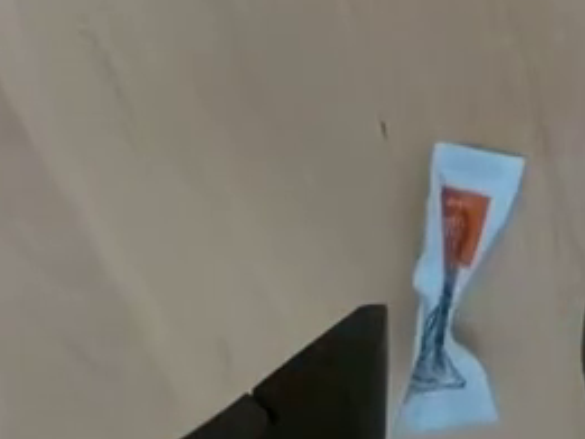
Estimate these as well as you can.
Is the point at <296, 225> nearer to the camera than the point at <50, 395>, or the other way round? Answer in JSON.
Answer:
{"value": "point at <296, 225>"}
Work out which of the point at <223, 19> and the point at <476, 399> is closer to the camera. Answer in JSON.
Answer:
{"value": "point at <223, 19>"}
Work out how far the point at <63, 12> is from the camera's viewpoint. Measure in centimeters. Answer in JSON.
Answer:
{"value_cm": 13.8}
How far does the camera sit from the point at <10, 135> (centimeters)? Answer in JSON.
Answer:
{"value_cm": 15.0}
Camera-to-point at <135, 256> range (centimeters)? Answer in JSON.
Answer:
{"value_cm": 15.8}
